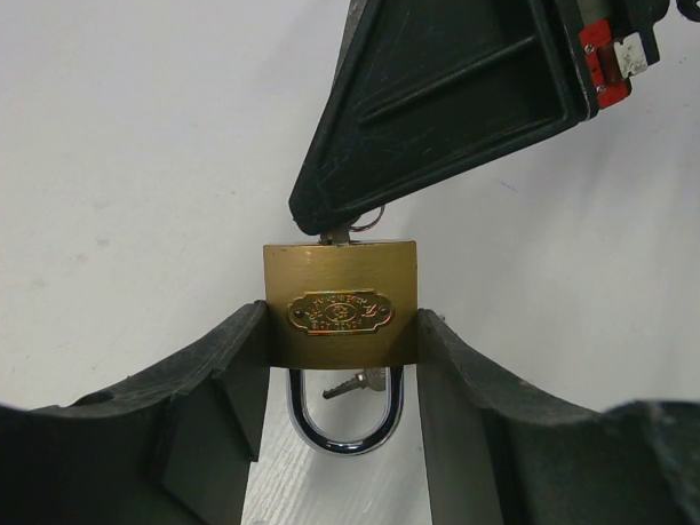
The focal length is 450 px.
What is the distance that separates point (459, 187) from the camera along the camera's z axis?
31.6 centimetres

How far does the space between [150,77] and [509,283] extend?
0.321 meters

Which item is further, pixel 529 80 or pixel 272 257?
pixel 272 257

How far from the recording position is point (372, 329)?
0.447ft

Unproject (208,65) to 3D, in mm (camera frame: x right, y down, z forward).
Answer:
(-116, -161, 368)

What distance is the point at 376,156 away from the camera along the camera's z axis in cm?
12.7

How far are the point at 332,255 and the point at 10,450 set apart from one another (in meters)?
0.098

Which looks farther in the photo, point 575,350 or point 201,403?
point 575,350

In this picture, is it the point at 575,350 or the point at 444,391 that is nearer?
the point at 444,391

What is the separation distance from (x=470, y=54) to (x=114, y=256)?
270 millimetres

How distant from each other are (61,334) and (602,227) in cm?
36.1

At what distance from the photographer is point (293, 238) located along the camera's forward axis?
30.4cm

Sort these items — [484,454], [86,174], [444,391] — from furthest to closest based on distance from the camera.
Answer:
[86,174] > [444,391] > [484,454]

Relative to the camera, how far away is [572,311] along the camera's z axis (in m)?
0.278

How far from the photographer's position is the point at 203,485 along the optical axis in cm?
7.9

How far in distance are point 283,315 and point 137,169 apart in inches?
9.80

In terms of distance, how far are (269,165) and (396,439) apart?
20.6cm

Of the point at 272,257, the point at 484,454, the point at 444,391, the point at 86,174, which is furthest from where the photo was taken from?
the point at 86,174

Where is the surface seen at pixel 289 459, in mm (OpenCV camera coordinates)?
(-34, 110, 250)

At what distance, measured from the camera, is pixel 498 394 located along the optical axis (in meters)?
0.077

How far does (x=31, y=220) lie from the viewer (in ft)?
1.033

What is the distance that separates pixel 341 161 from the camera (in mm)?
128

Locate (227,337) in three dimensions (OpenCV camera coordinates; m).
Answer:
(-0.030, 0.019, 0.110)
